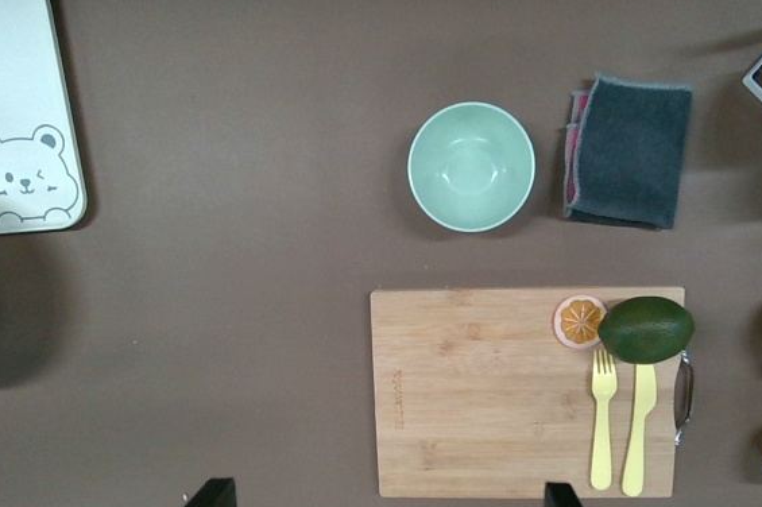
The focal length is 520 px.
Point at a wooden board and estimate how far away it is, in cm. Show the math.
Position in the image: (526, 390)
Edges: (528, 289), (528, 498)
Span in pixels = 498 - 289 = 209 px
Real span ≈ 23.8 cm
Distance from the camera = focal length · real span / span in pixels = 520 · 23.8 / 209 = 59.2 cm
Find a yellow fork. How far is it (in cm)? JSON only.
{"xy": [603, 418], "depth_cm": 56.4}
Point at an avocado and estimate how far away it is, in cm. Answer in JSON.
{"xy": [646, 329], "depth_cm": 49.0}
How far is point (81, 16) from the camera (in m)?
0.546
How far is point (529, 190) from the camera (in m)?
0.495
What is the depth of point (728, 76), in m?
0.518
